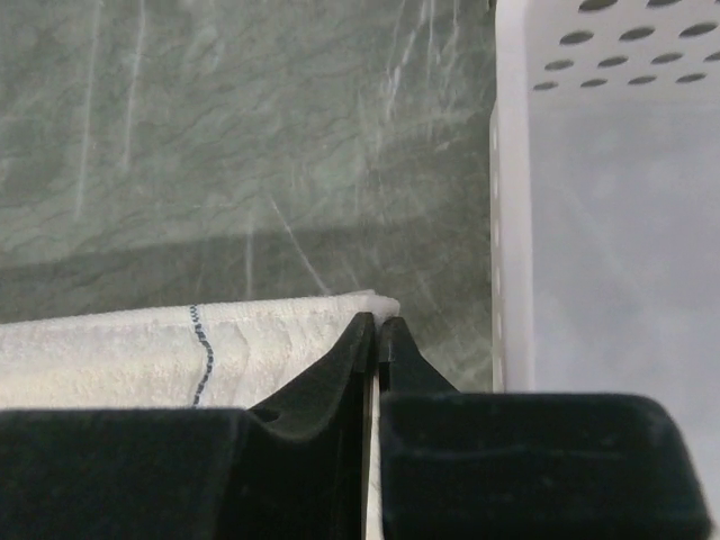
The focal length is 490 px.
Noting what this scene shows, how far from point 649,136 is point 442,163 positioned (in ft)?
0.235

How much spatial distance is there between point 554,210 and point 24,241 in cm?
20.2

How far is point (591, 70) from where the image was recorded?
0.435 ft

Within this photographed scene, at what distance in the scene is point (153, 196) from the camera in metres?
0.192

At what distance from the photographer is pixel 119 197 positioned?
19.4cm

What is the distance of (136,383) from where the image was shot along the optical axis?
0.193m

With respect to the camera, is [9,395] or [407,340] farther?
[9,395]

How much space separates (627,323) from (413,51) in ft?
0.406

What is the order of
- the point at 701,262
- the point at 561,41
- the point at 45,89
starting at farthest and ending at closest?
the point at 45,89
the point at 701,262
the point at 561,41

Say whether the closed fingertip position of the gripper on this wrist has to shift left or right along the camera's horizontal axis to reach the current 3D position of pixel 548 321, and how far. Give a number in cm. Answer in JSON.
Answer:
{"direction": "right", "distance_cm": 6.0}

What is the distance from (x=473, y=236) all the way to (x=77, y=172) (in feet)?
0.502

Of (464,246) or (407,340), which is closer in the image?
(407,340)

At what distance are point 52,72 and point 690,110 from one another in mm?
233

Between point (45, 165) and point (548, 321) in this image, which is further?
point (45, 165)

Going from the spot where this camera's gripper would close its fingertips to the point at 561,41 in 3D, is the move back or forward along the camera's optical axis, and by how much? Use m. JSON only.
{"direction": "back", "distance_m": 0.034}

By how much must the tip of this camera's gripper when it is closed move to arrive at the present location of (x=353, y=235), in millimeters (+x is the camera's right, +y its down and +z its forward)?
(-9, -31, 32)

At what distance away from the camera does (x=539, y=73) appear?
0.442 ft

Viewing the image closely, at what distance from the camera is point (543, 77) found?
0.451ft

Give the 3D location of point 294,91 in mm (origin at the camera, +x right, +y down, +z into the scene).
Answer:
(-24, -66, 181)

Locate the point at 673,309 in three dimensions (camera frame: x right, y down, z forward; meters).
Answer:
(0.110, 0.014, 0.162)

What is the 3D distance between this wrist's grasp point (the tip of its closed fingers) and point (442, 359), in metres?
0.042

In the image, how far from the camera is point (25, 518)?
0.032 m

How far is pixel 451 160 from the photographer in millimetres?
174

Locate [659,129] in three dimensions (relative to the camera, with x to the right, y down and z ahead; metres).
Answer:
(0.103, -0.048, 0.158)

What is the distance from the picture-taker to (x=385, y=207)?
7.04 inches

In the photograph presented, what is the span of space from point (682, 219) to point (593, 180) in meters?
0.034

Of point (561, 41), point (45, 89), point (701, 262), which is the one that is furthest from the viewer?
point (45, 89)
